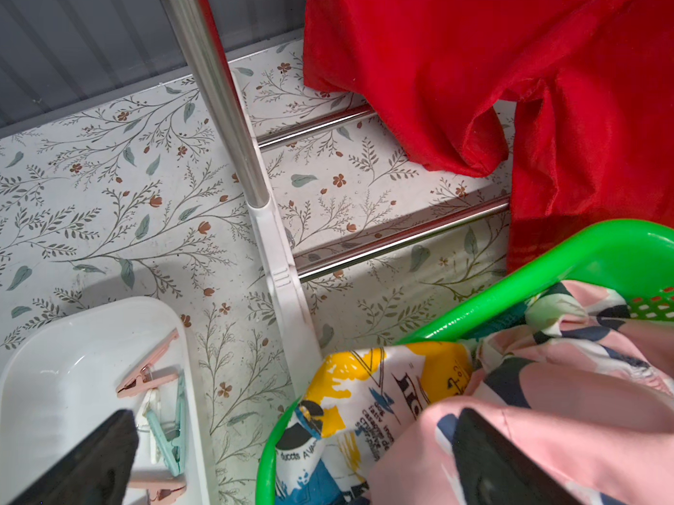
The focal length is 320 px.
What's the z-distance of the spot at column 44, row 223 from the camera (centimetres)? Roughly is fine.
Approx. 35 cm.
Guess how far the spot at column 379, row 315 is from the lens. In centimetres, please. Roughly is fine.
Approx. 34 cm.
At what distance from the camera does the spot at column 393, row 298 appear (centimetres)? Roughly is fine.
Approx. 35 cm.
